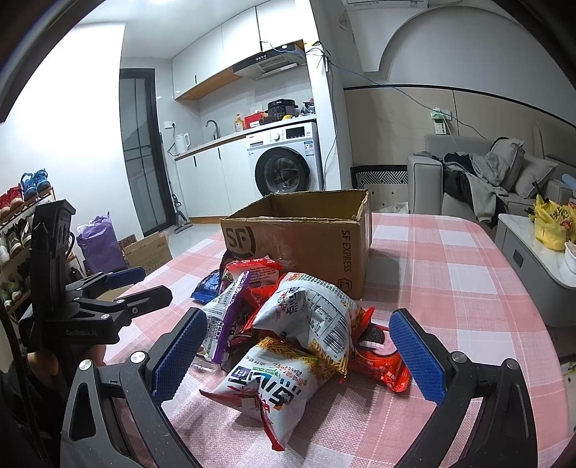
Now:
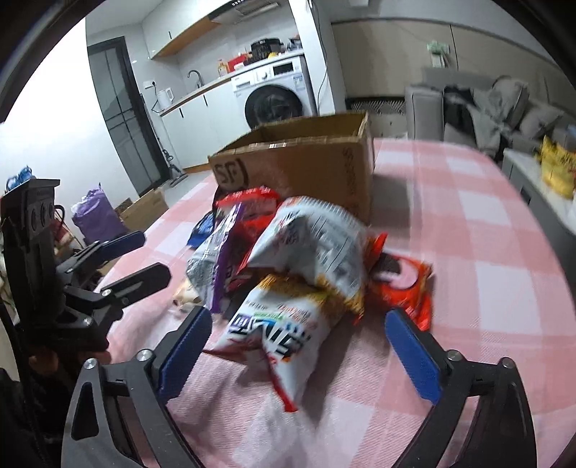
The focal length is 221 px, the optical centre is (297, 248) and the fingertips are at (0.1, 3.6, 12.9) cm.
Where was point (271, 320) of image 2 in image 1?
[267, 375]
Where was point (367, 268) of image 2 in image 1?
[354, 337]
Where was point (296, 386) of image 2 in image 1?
[284, 431]
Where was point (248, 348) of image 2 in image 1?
[245, 396]
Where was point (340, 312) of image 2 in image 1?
[328, 374]
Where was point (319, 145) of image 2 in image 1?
[321, 224]
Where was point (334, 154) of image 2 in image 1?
[334, 234]
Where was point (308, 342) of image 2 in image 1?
[298, 396]
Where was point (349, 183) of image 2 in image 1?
[346, 260]
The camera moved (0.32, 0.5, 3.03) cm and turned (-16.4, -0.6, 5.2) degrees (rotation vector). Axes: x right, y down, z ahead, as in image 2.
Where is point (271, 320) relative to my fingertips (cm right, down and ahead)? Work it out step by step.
In image 1: (267, 375)
Lens distortion: too large to triangulate
Depth ≈ 13.8 cm
Right of the camera ≈ -1.7 cm
Down from the camera ≈ 4.7 cm
Offset = (right, down, depth) - fingertips = (-1.7, 4.7, 13.8) - (0.1, 3.6, 12.9) = (-1.8, 1.1, 0.9) cm
Between the fingers? maybe
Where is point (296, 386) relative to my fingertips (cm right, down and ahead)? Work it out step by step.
In image 1: (284, 431)
Lens distortion: too large to triangulate
Depth ≈ 12.1 cm
Right of the camera ≈ -0.1 cm
Down from the camera ≈ 8.8 cm
Offset = (right, down, depth) - fingertips = (-0.1, 8.8, 12.1) - (0.1, 3.6, 12.9) = (-0.2, 5.2, -0.8) cm
Between the fingers? no
